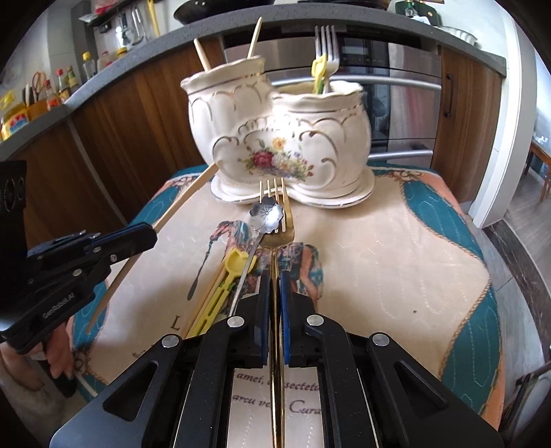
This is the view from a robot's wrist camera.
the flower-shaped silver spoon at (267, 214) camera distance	157mm
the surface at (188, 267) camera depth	191mm
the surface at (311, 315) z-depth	83mm
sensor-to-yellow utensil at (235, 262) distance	181mm
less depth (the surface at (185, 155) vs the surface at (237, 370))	The surface at (237, 370)
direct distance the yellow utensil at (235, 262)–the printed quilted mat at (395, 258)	137mm
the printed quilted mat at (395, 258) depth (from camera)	156mm
